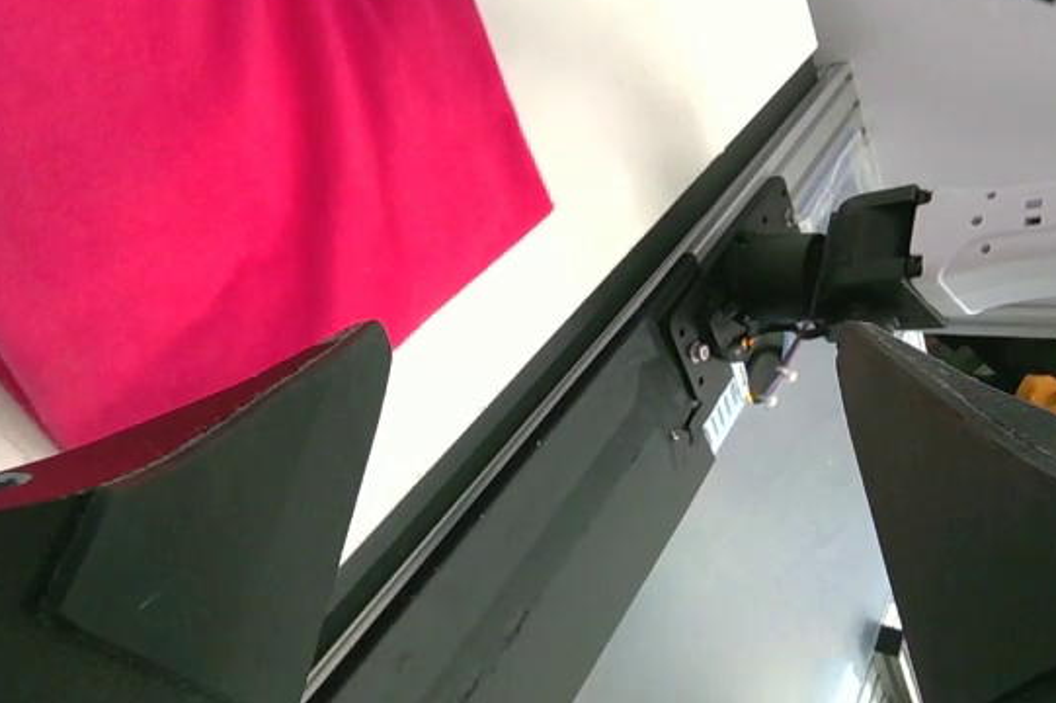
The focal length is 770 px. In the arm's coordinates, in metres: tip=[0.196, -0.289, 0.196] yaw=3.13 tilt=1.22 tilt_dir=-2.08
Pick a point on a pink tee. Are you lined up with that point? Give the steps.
Pink tee: at (223, 120)
Going straight down, the gripper lands at: (209, 326)
Error right in the image ≈ 0.002 m
Error up in the image ≈ 0.070 m
Image right, in the arm's axes = (cos(yaw), sin(yaw)) = (cos(3.13), sin(3.13)) = (-1.000, 0.012)
Image up, in the arm's axes = (-sin(yaw), cos(yaw)) = (-0.012, -1.000)
Move = error right * image right + error up * image up = 0.002 * (-1.000, 0.012) + 0.070 * (-0.012, -1.000) = (-0.003, -0.070) m
Target = tip + move = (0.196, -0.289) + (-0.003, -0.070) = (0.193, -0.359) m
Distance to move = sqrt((-0.003)^2 + (-0.070)^2) = 0.070 m
Lined up (within 0.02 m)? 0.070 >= 0.02, so no
